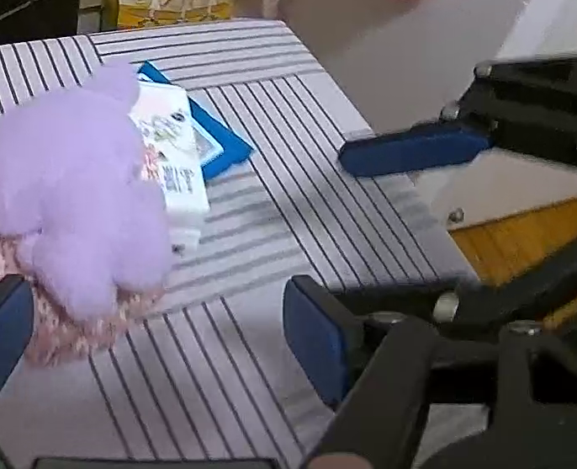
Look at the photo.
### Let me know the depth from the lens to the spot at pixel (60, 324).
23.8 cm

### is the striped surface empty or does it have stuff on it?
Has stuff on it

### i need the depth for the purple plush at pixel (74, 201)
22.3 cm

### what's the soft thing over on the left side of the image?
It's a purple plush toy.

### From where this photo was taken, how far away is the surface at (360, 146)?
24.4 cm

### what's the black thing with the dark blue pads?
It's the gripper.

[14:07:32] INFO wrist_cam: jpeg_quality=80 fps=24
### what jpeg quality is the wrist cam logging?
The wrist cam is logging a jpeg quality of 80.

